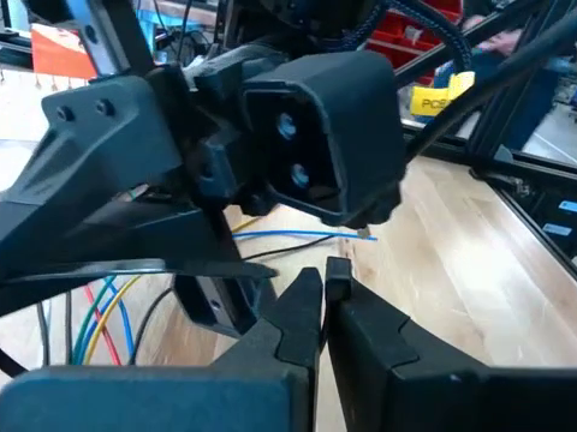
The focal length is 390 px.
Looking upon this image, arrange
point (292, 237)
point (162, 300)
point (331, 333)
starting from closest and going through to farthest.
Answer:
point (331, 333), point (162, 300), point (292, 237)

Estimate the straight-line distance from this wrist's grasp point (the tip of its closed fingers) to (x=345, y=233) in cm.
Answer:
23.9

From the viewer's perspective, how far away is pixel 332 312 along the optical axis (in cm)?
8.8

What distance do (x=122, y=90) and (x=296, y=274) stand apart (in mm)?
196

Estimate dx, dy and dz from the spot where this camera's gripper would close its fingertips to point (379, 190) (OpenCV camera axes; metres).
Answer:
(0.020, -0.028, 0.014)

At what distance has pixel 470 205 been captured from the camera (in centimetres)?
46.2

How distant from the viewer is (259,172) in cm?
14.5

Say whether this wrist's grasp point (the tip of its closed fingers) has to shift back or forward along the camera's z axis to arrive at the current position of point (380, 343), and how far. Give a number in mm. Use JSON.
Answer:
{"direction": "back", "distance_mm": 45}

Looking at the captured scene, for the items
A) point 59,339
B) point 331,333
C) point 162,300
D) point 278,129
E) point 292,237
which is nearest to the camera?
point 331,333

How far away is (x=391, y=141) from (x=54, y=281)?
10.8cm

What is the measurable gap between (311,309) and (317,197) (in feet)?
0.194

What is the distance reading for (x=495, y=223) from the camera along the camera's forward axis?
1.430ft

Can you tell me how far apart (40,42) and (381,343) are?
52.9cm

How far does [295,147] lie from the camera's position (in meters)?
0.126

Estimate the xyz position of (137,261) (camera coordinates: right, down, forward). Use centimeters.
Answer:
(-5.0, 1.5, 12.9)

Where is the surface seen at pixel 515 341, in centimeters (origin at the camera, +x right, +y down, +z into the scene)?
(16.1, 8.9, 27.6)

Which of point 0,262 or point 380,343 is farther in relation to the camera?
point 0,262

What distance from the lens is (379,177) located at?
0.122 metres

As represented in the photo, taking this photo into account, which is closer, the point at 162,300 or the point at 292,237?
the point at 162,300

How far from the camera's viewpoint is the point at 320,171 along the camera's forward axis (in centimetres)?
12.3

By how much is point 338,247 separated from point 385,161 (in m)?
0.208

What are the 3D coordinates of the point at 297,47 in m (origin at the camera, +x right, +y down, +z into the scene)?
(0.004, -0.080, 0.184)

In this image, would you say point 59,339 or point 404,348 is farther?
point 59,339

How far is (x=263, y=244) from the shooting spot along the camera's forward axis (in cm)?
30.5

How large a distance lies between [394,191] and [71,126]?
4.43 inches

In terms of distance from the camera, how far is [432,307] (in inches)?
11.30

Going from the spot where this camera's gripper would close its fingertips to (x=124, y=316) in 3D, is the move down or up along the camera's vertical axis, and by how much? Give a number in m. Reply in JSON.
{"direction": "down", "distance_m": 0.036}
